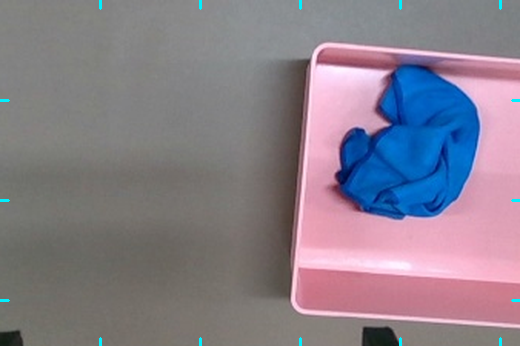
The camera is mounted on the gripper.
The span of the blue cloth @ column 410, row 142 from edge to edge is 99 millimetres.
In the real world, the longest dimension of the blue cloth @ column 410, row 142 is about 153 millimetres.
